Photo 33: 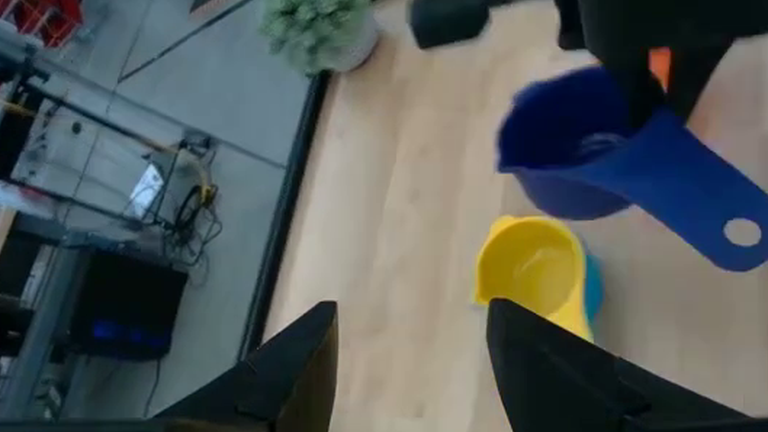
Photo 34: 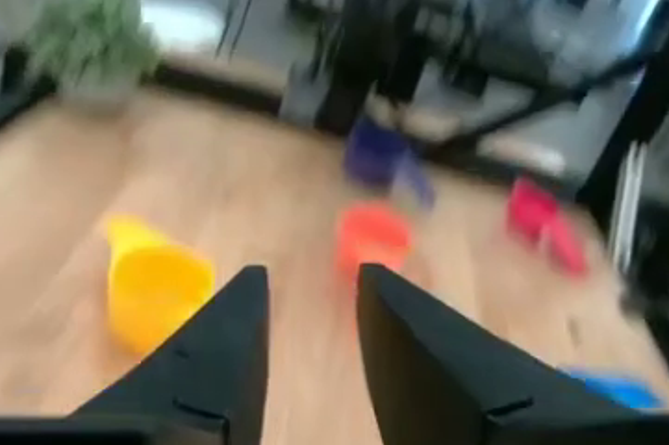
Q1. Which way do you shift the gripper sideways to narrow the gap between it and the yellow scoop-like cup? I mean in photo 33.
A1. right

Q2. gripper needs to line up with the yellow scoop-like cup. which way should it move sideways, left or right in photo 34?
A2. left

